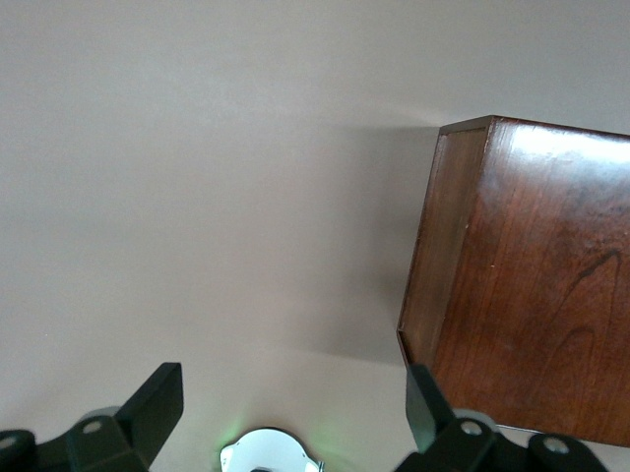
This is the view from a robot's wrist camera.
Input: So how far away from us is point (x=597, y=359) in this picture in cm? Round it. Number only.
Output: 42
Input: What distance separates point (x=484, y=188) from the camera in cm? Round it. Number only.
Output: 39
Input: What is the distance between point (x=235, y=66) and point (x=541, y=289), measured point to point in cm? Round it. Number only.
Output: 51
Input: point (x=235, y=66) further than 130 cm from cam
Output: No
